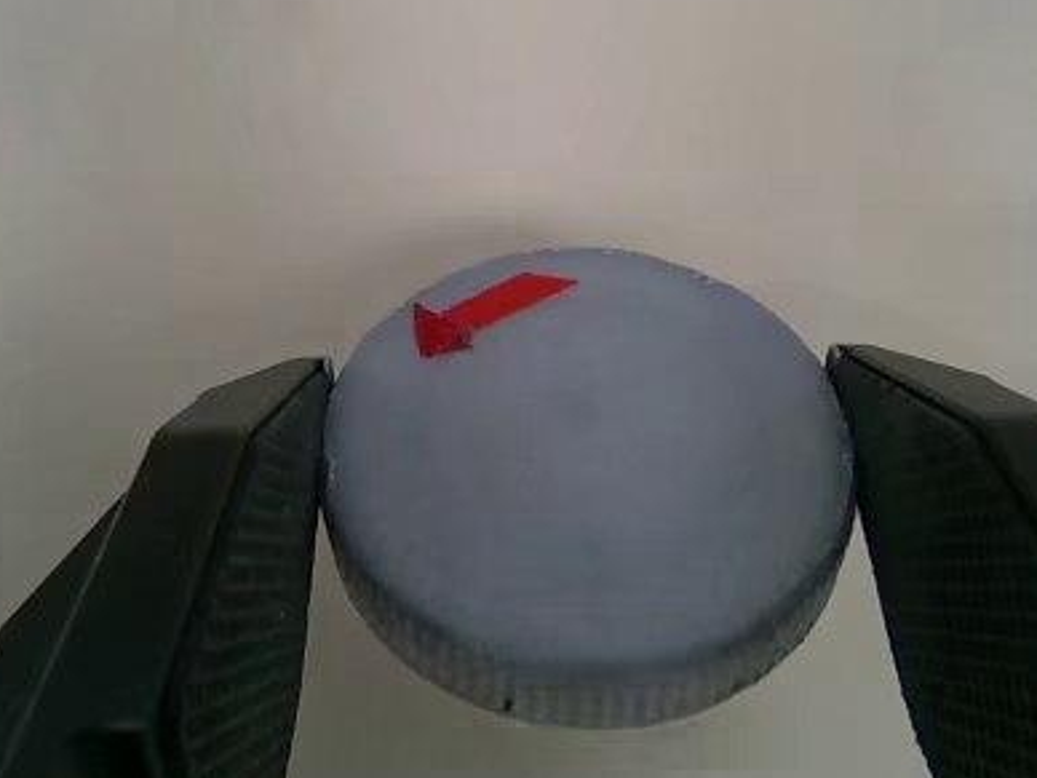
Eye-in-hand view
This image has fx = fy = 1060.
[INFO] measured depth of the round grey lid: 3.4 in.
[INFO] width across the round grey lid: 1.8 in.
